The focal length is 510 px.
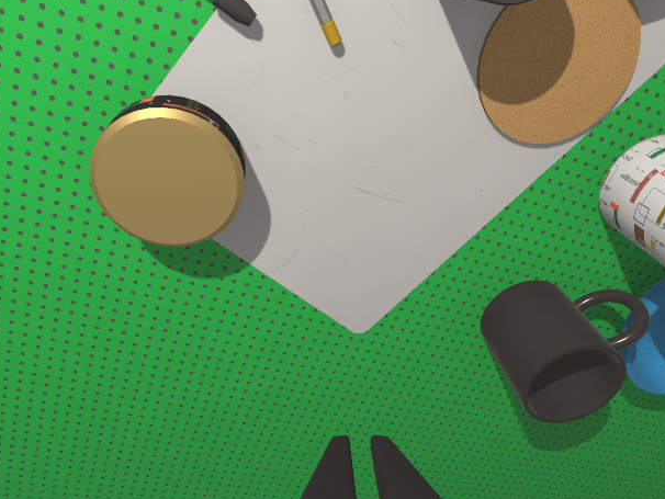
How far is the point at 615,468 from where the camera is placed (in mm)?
552

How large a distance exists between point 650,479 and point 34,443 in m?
0.627

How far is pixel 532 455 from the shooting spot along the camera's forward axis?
520 mm

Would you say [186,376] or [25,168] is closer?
[25,168]

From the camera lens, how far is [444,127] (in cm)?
32.8

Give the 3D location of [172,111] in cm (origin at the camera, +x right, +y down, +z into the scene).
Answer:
(-8.5, -7.3, 26.8)

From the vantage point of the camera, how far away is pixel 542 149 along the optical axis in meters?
0.346

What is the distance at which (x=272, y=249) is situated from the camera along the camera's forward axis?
0.356 m

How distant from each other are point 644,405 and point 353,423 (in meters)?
0.289

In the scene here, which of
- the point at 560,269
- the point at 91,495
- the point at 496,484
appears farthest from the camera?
the point at 496,484

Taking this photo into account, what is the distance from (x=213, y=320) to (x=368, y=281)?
4.71 inches

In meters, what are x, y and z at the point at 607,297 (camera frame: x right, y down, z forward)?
(0.206, 0.036, 0.385)

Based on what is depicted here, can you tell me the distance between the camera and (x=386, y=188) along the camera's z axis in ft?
1.129

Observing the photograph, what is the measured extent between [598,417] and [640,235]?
9.92 inches

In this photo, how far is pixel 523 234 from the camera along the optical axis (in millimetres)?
379

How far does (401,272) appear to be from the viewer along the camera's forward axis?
0.381m
